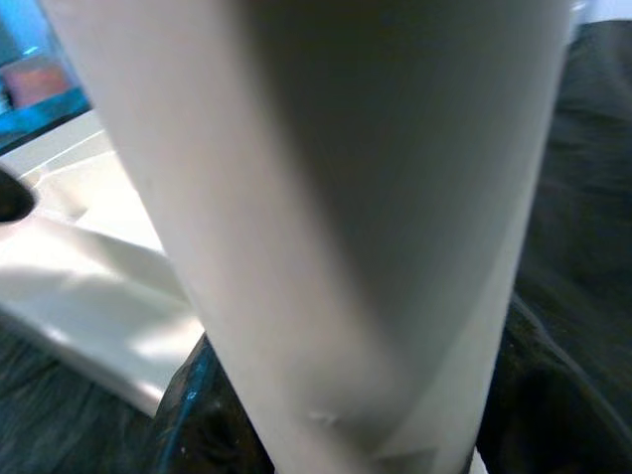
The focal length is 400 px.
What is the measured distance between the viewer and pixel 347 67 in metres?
0.041

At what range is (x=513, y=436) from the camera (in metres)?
0.061

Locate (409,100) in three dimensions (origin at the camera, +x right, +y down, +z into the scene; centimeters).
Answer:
(1.0, -1.5, 4.3)

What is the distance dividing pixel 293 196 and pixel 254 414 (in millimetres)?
35

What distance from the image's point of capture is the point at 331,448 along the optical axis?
57 millimetres

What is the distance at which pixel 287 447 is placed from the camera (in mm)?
60

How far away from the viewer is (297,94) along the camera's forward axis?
0.043 meters

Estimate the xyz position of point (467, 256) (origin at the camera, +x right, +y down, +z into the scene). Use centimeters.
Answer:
(2.0, 0.3, 5.2)

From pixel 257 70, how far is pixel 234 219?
0.018 metres

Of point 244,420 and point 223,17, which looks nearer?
point 223,17

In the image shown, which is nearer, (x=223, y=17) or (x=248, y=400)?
(x=223, y=17)

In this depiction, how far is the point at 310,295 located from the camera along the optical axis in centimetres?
5.1

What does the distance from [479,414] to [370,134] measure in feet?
0.154

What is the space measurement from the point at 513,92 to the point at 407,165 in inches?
0.62

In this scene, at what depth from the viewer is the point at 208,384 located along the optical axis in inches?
2.45

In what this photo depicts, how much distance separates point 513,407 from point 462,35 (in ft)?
0.173

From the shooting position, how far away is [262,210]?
0.049 m

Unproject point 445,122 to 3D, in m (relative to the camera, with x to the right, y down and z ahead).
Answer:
(0.015, -0.013, 0.045)

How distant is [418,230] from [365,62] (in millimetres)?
20

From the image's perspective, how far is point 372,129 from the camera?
4.3cm
